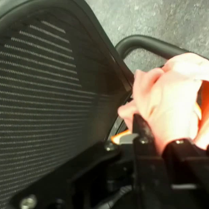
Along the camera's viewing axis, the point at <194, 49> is 110 centimeters out.
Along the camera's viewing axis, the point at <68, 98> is 45 centimeters out.
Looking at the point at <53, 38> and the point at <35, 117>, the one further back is the point at <35, 117>.
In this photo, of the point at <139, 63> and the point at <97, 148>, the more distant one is the point at <139, 63>.
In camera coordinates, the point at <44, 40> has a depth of 32 centimeters.
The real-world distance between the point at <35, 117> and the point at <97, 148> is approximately 30 centimeters.
